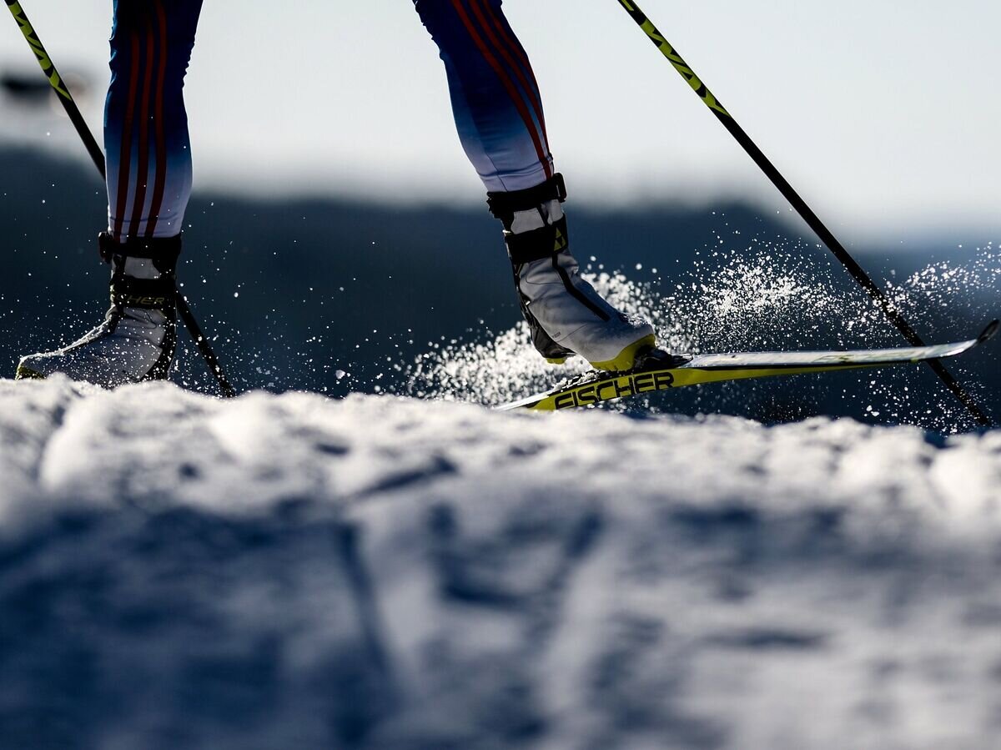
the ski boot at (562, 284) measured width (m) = 0.09
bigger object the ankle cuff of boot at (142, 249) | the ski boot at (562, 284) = ski boot
